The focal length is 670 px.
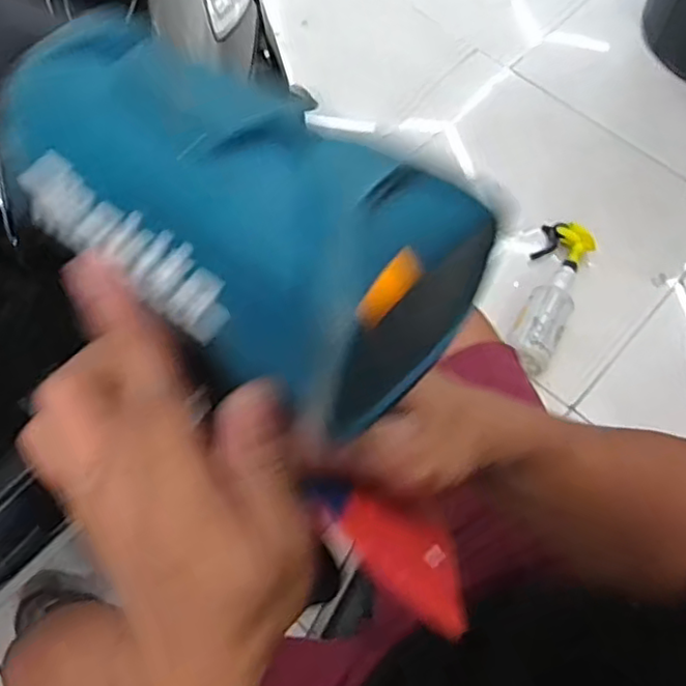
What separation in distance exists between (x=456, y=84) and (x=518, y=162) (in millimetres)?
254

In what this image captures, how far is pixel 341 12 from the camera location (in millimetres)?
1567

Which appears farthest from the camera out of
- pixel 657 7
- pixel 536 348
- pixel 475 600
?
pixel 657 7

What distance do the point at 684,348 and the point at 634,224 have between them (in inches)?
10.50

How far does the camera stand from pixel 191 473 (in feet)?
0.680

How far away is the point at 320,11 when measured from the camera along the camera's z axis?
159.1 centimetres

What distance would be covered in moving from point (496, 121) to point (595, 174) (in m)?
0.229

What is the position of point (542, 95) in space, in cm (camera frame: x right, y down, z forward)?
(42.6, -52.8, 142.2)

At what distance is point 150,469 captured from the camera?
0.208m

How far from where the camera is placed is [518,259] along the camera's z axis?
1333 millimetres

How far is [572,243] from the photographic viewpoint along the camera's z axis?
129.9 centimetres

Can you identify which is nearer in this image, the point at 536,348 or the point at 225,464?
the point at 225,464

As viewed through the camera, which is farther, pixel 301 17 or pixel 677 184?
pixel 301 17

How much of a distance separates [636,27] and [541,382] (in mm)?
975

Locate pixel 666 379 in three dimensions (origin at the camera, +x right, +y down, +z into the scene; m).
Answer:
(0.614, 0.070, 1.261)

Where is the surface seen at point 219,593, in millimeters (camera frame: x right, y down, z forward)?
(-40, 81, 215)

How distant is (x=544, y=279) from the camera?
128.8 cm

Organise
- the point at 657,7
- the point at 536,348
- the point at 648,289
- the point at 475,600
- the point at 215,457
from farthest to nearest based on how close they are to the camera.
the point at 657,7 → the point at 648,289 → the point at 536,348 → the point at 475,600 → the point at 215,457

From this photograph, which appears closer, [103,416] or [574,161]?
[103,416]

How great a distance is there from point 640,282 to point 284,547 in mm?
1269

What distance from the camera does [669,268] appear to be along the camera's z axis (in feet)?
4.305

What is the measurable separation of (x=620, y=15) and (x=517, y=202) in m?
0.679

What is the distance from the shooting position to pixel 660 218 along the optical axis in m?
1.337
